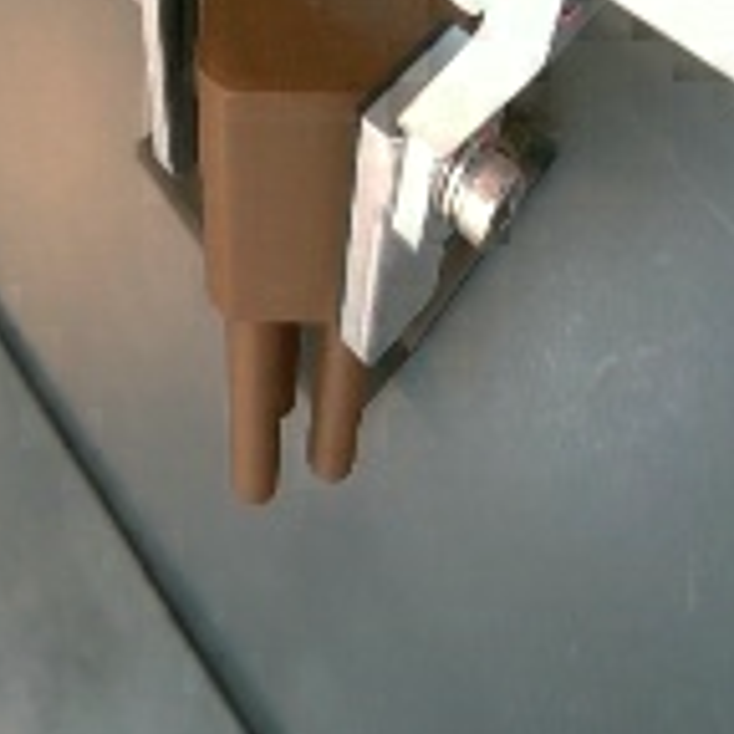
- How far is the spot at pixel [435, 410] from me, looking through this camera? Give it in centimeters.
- 32.3 cm
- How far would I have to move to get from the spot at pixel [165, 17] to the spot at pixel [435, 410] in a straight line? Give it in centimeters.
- 20.8 cm
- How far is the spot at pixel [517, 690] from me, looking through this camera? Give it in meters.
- 0.326 m
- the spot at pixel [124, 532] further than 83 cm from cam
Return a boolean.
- false
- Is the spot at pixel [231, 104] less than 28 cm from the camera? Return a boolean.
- true
